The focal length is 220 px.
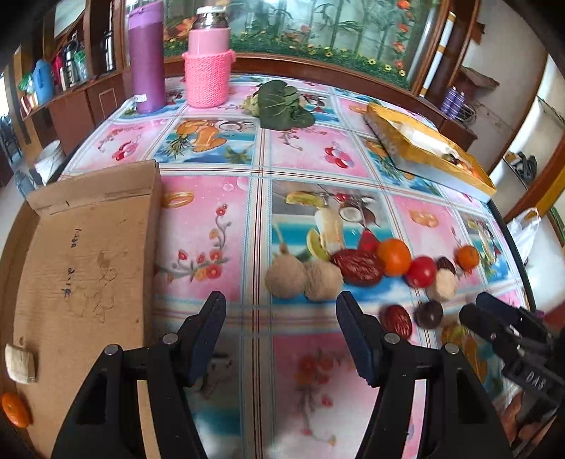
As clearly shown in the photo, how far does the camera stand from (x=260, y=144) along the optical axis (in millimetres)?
253

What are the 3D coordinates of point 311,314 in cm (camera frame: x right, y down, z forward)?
(2.1, 5.4, 14.6)

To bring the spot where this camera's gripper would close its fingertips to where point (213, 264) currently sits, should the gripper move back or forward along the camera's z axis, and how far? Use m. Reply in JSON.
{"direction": "forward", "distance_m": 0.026}

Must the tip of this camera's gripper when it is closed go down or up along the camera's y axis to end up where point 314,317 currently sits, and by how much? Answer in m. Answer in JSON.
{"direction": "down", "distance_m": 0.022}

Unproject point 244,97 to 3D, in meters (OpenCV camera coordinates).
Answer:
(-0.071, -0.270, 0.350)

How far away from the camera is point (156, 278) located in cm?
14.2

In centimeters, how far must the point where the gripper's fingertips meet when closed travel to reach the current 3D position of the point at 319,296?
2.9

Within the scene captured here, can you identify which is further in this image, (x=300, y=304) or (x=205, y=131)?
(x=205, y=131)

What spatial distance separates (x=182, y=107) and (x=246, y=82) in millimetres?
161

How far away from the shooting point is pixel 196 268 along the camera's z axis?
152mm

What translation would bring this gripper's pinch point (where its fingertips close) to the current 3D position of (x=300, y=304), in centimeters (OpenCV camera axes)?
(1.4, 1.3, 1.8)

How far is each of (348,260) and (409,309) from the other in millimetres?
78

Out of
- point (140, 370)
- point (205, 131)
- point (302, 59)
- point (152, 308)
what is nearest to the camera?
point (140, 370)

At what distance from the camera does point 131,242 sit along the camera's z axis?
0.150 metres

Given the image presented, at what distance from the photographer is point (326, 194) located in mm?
217

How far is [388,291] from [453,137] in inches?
61.14

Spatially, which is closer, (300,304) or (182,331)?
(182,331)

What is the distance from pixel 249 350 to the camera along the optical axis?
0.125 m

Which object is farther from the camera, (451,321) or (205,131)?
(205,131)

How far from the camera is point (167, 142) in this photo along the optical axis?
0.777 ft

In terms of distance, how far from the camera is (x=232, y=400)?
0.341ft

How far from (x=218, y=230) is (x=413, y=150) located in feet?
0.887

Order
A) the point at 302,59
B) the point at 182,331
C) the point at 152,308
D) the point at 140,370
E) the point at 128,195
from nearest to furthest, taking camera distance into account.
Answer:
1. the point at 140,370
2. the point at 182,331
3. the point at 152,308
4. the point at 128,195
5. the point at 302,59

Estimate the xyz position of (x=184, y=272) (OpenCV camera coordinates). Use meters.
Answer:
(-0.072, 0.025, 0.149)

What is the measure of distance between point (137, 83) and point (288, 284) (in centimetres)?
40.4

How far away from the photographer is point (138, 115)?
28.5 cm

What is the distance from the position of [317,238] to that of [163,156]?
20.0cm
